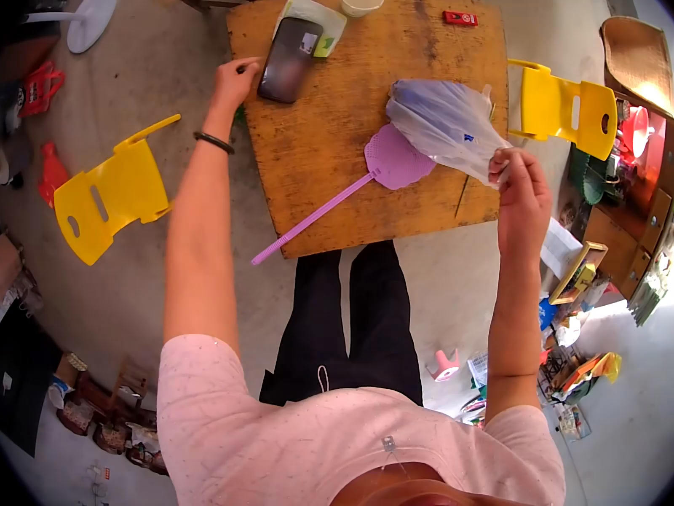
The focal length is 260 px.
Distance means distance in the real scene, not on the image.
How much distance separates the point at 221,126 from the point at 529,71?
40.68 inches

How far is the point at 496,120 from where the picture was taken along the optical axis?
1.540ft

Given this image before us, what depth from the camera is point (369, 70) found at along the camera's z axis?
410mm

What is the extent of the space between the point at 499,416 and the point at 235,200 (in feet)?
3.826

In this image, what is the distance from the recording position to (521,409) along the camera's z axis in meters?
0.214

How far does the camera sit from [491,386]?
1.041 feet

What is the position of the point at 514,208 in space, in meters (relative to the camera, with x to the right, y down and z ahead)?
(0.189, -0.046, 0.226)

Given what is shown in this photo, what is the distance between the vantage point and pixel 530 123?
0.696m

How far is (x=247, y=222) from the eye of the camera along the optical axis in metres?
1.148

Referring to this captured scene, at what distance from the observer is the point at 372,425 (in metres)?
0.214

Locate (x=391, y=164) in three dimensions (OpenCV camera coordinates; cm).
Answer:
(11.4, -18.8, 52.3)

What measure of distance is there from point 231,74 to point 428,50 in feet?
1.275

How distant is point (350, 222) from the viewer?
607 millimetres

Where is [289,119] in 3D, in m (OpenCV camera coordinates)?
(-0.095, -0.262, 0.456)

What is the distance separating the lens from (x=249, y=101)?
16.63 inches

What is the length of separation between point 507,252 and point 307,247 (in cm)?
46.2

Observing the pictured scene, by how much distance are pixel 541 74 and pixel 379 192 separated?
86.7 cm
